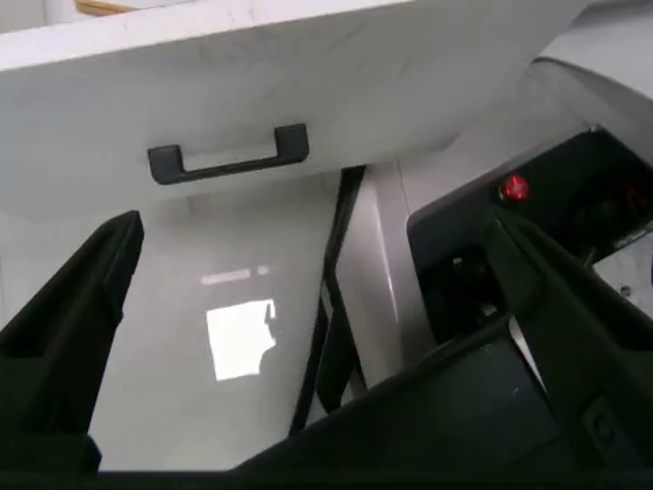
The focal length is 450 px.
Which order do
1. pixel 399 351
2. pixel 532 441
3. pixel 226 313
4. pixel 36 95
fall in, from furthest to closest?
pixel 226 313
pixel 399 351
pixel 532 441
pixel 36 95

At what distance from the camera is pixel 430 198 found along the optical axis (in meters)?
0.525

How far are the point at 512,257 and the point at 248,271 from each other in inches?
24.65

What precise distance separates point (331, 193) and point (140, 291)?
350mm

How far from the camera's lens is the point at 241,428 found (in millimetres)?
750

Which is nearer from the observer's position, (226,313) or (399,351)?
(399,351)

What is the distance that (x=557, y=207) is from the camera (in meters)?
0.521

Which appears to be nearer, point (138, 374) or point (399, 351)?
point (399, 351)

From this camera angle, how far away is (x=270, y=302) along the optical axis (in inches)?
28.65

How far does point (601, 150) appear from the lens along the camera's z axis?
53.2cm

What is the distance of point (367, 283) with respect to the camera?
0.516 meters

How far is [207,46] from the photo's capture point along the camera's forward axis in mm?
180

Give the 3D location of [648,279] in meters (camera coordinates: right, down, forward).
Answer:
(0.209, 0.023, 0.310)

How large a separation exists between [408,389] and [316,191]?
0.504m

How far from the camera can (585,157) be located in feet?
1.734

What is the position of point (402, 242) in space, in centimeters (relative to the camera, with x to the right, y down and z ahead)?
(8.4, -0.2, 51.4)

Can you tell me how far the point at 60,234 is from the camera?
0.670 m

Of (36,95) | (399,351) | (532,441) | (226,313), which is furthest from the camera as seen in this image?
(226,313)

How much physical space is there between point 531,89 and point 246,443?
2.199ft

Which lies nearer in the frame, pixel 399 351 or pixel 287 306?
pixel 399 351

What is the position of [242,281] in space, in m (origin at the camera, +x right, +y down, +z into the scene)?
(-0.138, 0.060, 0.717)

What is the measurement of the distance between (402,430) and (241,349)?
524 millimetres

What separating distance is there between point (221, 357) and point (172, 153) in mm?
530
